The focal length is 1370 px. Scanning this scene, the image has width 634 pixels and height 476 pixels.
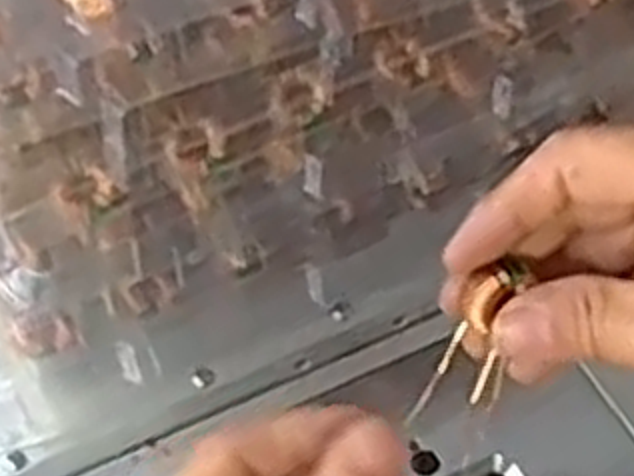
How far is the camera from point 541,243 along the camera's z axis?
0.389 m

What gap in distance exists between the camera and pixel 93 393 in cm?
46.7

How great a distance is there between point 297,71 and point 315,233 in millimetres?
77

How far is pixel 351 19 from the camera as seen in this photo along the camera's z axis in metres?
0.437

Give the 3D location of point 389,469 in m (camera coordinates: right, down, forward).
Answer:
(0.019, 0.062, 0.364)

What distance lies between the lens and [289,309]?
48.3cm

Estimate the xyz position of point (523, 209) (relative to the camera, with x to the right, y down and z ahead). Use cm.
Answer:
(5.7, -0.8, 37.5)

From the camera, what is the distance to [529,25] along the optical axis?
46.7 centimetres

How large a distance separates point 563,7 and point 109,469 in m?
0.220

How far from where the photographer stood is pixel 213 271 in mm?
480

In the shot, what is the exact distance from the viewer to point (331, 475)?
1.187 ft

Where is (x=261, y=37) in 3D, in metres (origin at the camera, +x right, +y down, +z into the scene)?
(-0.017, -0.061, 0.422)

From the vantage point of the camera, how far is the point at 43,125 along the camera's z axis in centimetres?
40.1

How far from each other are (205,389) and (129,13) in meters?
0.140

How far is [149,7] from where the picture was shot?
0.396 metres

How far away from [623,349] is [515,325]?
32 millimetres

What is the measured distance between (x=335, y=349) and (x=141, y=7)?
0.491 feet
